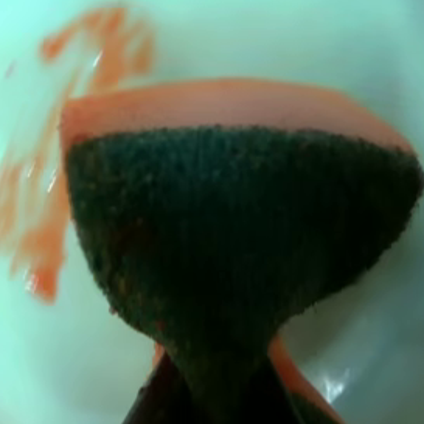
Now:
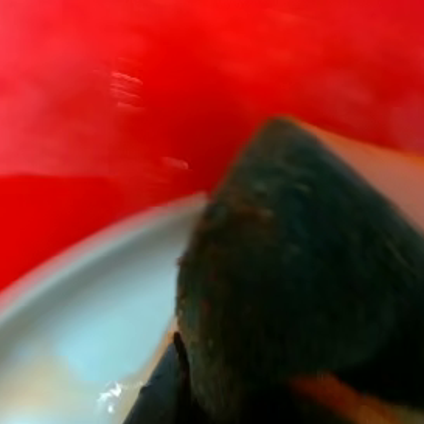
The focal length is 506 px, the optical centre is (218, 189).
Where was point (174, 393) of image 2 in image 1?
on the gripper
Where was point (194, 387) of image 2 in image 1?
on the gripper
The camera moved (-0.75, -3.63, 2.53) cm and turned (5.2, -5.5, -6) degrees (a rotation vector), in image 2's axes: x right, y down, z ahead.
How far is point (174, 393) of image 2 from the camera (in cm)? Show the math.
Match in image 1: it moves with the camera, so can't triangulate
Depth by eye: about 7.2 cm
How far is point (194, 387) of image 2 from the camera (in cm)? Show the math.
Match in image 1: it moves with the camera, so can't triangulate
Depth by eye: about 7.6 cm
